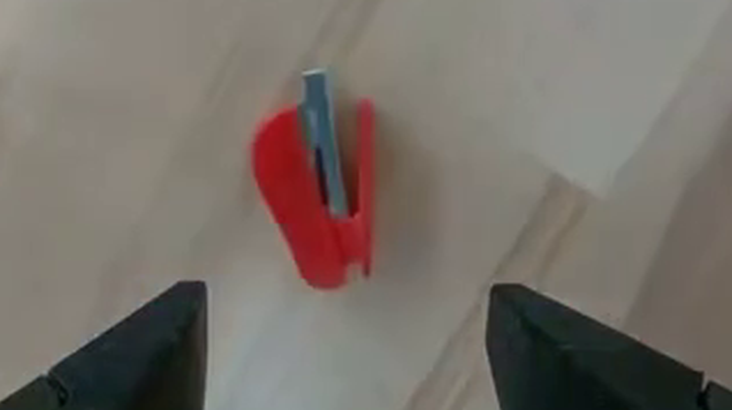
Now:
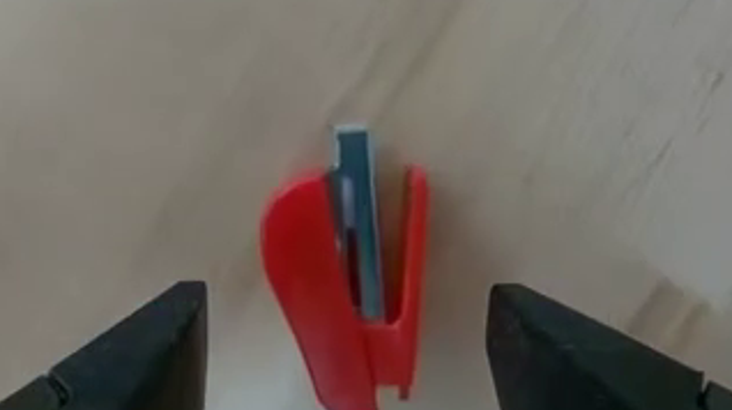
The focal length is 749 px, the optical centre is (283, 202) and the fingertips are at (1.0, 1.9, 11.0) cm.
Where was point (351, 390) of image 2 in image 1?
[325, 268]
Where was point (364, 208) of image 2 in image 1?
[326, 131]
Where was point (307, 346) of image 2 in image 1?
[291, 238]
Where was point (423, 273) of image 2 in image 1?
[374, 178]
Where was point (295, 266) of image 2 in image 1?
[278, 179]
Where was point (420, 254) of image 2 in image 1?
[370, 164]
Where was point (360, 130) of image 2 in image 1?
[319, 72]
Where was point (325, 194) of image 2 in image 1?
[297, 124]
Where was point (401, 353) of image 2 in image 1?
[361, 239]
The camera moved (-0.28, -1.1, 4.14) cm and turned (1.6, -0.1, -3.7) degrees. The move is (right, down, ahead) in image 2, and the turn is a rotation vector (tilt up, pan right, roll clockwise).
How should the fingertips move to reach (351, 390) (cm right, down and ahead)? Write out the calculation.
Same point in image 1: (325, 268)
Lens distortion: small
Corrected for the turn = (325, 268) rotated by (-1.6, 0.1, 3.7) degrees = (321, 292)
Shift in y = 292 - 390 = -98 px
Pixels from centre = 292 - 202 = 90 px
Depth = (focal length * move down - pixels from centre * move ahead) / shift = (749 * (-1.1) - 90 * 4.14) / (-98) = (-823.9 - 372.6) / (-98) = -1196.5 / (-98) = 12.2 cm
Right of the camera = (x - centre x) * depth / focal length = (351 - 283) * 12.2 / 749 = 1.1 cm
Down from the camera = (y - centre y) * depth / focal length = (390 - 202) * 12.2 / 749 = 3.1 cm
From the fingertips = (right, down, depth) - fingertips = (1.1, 3.1, 12.2) - (1.0, 1.9, 11.0) = (0.1, 1.2, 1.2) cm
Would closing now pinch that exact spot? maybe
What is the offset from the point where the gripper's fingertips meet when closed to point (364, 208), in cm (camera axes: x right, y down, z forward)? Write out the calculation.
Same point in image 1: (326, 131)
Lens distortion: small
Corrected for the turn = (326, 131) rotated by (-1.6, 0.1, 3.7) degrees = (331, 155)
Shift in y = 155 - 208 = -53 px
Pixels from centre = 155 - 202 = -47 px
Depth = (focal length * move down - pixels from centre * move ahead) / shift = (749 * (-1.1) - (-47) * 4.14) / (-53) = (-823.9 - (-194.58)) / (-53) = -629.32 / (-53) = 11.9 cm
Right of the camera = (x - centre x) * depth / focal length = (364 - 283) * 11.9 / 749 = 1.3 cm
Down from the camera = (y - centre y) * depth / focal length = (208 - 202) * 11.9 / 749 = 0.1 cm
From the fingertips = (right, down, depth) - fingertips = (1.3, 0.1, 11.9) - (1.0, 1.9, 11.0) = (0.3, -1.8, 0.9) cm
Would closing now pinch that exact spot? no
